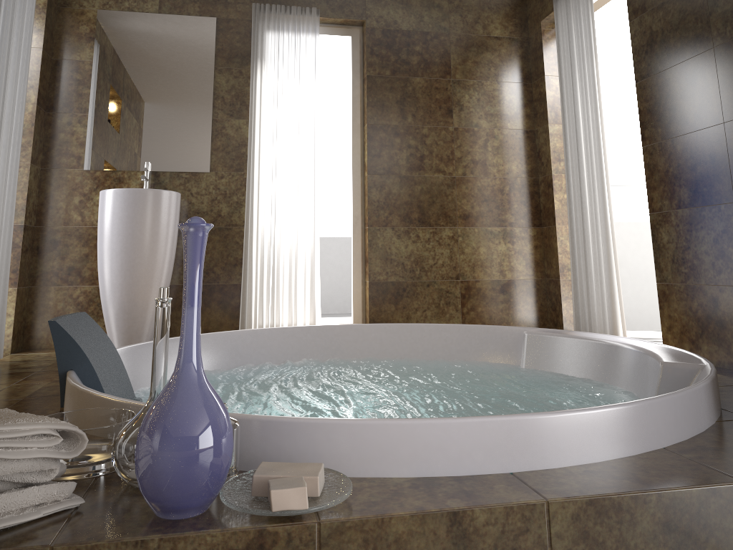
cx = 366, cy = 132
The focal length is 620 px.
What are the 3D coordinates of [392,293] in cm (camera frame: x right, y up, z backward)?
(17, -107, -411)

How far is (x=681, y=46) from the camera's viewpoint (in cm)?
307

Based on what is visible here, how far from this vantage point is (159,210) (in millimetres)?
3542

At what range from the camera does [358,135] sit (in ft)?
14.4

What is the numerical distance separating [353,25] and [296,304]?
202cm

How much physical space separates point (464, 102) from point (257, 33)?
5.10 feet

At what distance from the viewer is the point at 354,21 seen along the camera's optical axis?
14.8ft

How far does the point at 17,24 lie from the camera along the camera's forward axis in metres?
3.27

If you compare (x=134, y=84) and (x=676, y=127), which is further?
(x=134, y=84)

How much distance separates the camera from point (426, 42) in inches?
179

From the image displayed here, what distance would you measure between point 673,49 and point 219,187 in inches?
109

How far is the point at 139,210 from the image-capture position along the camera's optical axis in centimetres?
348

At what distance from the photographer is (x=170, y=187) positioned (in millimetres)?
3969

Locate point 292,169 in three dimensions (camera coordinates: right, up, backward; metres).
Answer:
(-0.49, -0.24, -4.11)

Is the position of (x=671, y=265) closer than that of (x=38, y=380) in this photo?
No

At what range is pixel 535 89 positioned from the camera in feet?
15.0

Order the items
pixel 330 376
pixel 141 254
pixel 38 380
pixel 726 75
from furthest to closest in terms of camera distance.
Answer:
pixel 141 254 → pixel 726 75 → pixel 38 380 → pixel 330 376

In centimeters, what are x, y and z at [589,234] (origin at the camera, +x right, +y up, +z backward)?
(135, -62, -375)

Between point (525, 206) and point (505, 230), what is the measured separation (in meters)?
0.24

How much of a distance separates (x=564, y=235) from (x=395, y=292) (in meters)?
1.22

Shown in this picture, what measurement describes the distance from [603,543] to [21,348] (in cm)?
364

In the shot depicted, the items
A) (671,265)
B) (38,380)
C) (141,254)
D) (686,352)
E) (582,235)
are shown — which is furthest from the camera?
(582,235)

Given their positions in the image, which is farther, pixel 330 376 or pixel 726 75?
pixel 726 75
